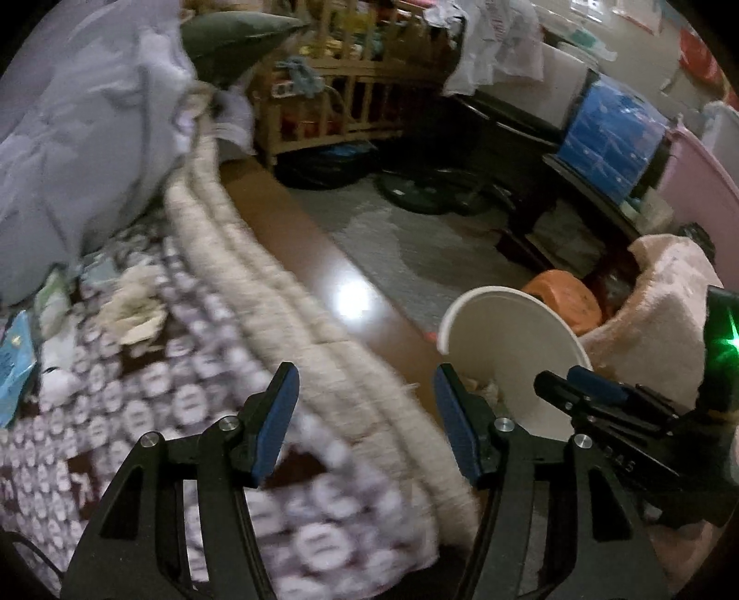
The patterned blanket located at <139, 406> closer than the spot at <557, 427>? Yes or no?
yes
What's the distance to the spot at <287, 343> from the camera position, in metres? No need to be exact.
approx. 0.16 metres
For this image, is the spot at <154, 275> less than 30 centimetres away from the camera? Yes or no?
yes
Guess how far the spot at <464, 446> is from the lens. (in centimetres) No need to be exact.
approx. 8 centimetres
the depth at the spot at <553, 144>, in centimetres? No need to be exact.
approx. 71 centimetres
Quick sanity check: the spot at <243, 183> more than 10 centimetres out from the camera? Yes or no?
yes
